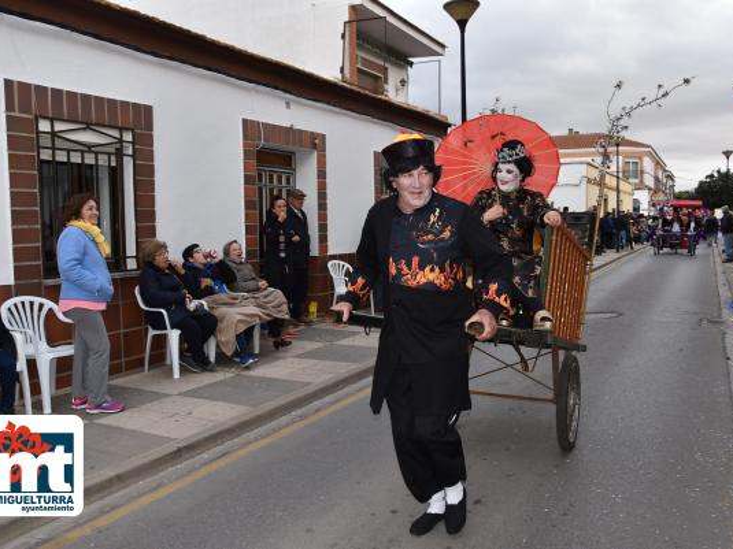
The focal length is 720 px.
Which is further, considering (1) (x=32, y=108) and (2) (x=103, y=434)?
(1) (x=32, y=108)

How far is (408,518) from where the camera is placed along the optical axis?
13.3ft

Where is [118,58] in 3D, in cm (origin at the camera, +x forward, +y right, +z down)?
(748, -258, -225)

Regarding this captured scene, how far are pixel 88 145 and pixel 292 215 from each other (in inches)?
125

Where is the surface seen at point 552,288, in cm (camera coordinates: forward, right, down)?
(461, 119, 9)

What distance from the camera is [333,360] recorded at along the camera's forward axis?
8.22 metres

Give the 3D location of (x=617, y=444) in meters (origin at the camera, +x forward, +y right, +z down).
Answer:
(5.24, 1.83, 1.24)

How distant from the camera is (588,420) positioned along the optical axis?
5.85 meters

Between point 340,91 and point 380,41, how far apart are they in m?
8.65

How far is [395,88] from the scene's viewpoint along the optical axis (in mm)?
20487

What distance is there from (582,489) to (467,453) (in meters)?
0.92

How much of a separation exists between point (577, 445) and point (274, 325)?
4.47 m

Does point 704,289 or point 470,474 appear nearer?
point 470,474

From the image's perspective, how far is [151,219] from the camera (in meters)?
7.90

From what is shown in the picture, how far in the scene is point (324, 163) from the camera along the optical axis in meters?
11.3

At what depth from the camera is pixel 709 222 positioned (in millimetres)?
38334

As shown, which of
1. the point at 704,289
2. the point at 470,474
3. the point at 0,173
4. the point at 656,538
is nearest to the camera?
the point at 656,538

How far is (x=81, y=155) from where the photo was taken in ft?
23.9

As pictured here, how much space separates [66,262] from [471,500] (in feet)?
11.9

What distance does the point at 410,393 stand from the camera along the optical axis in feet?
11.9

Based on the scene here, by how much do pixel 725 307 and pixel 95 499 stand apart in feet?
38.6

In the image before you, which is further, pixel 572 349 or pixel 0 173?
pixel 0 173

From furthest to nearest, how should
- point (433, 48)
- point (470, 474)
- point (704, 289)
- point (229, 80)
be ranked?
point (433, 48) → point (704, 289) → point (229, 80) → point (470, 474)
